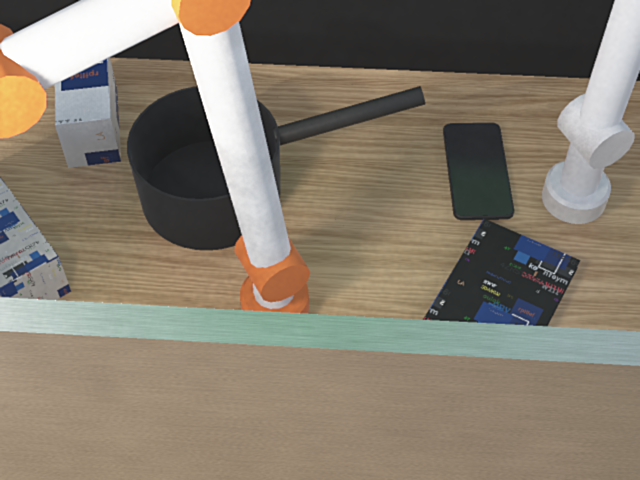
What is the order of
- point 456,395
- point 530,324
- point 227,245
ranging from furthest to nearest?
1. point 227,245
2. point 530,324
3. point 456,395

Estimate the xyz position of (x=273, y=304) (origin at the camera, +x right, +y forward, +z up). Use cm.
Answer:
(-4.9, 108.6, -6.8)

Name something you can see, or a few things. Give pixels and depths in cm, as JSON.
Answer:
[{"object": "phone", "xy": [477, 171], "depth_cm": 123.6}, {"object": "book", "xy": [504, 280], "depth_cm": 113.6}]

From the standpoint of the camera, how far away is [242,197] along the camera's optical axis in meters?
0.927

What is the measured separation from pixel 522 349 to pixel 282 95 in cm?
84.7

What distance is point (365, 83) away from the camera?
4.371 ft

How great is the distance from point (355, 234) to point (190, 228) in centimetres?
19.0

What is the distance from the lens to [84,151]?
123.1 cm

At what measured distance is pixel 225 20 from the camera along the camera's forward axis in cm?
73.6

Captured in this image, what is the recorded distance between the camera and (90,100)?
1209 millimetres

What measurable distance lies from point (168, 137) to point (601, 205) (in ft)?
1.681

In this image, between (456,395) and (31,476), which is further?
(31,476)

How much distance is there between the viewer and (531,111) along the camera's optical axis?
1303mm

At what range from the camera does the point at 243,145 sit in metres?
0.863

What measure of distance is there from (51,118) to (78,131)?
0.114 m

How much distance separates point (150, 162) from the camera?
1231 millimetres

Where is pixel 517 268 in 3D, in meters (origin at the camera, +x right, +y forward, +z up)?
(0.219, 1.146, -0.032)

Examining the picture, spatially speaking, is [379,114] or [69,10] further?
[379,114]
